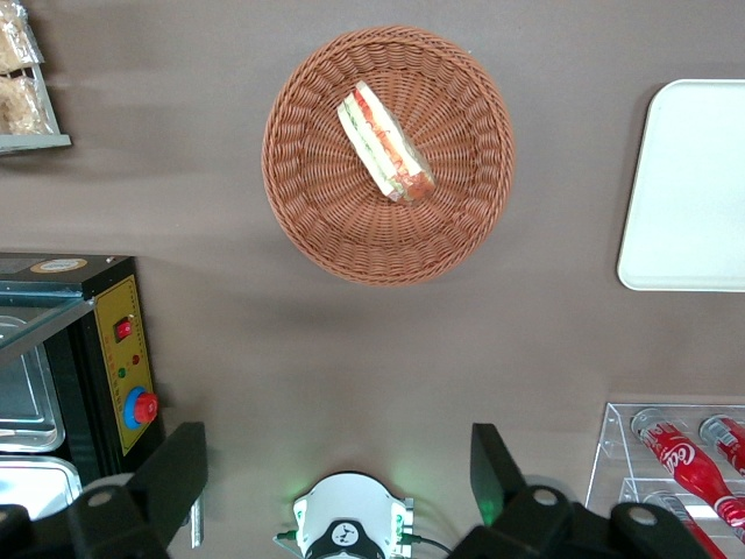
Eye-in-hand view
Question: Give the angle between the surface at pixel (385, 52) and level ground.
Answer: 62°

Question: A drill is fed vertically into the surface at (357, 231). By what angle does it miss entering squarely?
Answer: 4°

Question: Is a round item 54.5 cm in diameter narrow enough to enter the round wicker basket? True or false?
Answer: false

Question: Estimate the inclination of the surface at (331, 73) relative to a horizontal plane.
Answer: 62°

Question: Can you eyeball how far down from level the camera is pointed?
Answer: 71°

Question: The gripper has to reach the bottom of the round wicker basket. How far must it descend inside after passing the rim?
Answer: 4.7 cm

